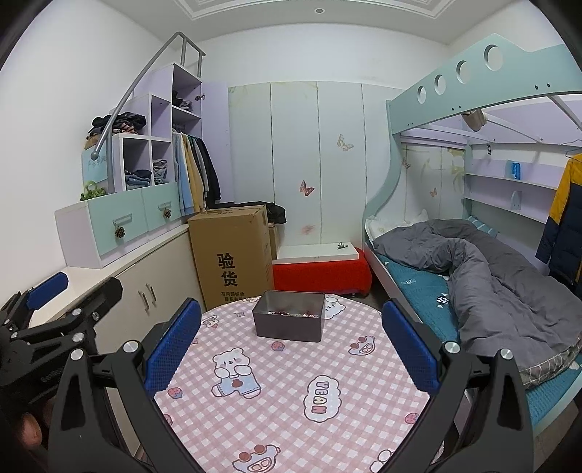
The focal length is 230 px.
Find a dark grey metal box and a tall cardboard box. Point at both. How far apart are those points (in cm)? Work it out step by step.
Dark grey metal box: pixel (289, 320), depth ~ 43.0 cm
Tall cardboard box: pixel (233, 255), depth ~ 130.6 cm
Difference in the image plane ~ 34.2 cm
Depth difference = 130.6 - 43.0 = 87.6 cm
Total distance = sqrt(difference in the image plane**2 + depth difference**2) = sqrt(34.2**2 + 87.6**2) = 94.0 cm
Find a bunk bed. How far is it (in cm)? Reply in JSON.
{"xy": [473, 262], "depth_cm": 80.9}
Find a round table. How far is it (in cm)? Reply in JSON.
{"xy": [291, 400], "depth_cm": 29.6}
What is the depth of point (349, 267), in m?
1.678
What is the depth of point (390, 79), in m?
1.548
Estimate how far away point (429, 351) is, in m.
0.063
